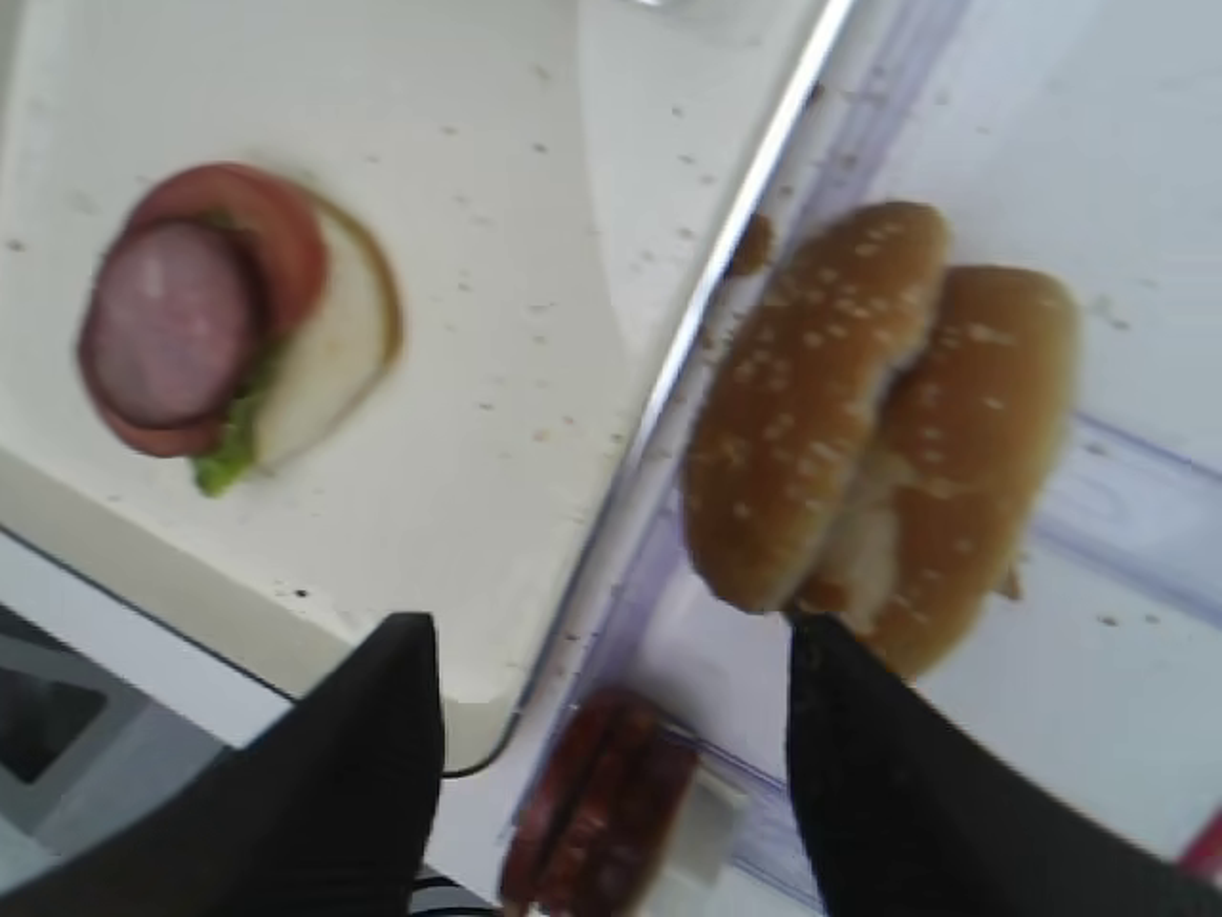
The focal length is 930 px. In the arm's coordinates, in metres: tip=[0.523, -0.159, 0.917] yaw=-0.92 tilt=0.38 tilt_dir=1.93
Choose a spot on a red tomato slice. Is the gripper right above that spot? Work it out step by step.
Red tomato slice: at (264, 209)
Where the gripper would land: (723, 533)
Error right in the image ≈ -0.144 m
Error up in the image ≈ 0.052 m
Image right, in the arm's axes = (cos(yaw), sin(yaw)) = (cos(-0.92), sin(-0.92)) = (0.606, -0.796)
Image up, in the arm's axes = (-sin(yaw), cos(yaw)) = (0.796, 0.606)
Move = error right × image right + error up × image up = -0.144 × (0.606, -0.796) + 0.052 × (0.796, 0.606) = (-0.046, 0.146) m
Target = tip + move = (0.523, -0.159) + (-0.046, 0.146) = (0.477, -0.013) m
Distance to move = √((-0.046)² + 0.146²) = 0.153 m
Lined up (within 0.02 m)? 0.153 ≥ 0.02, so no
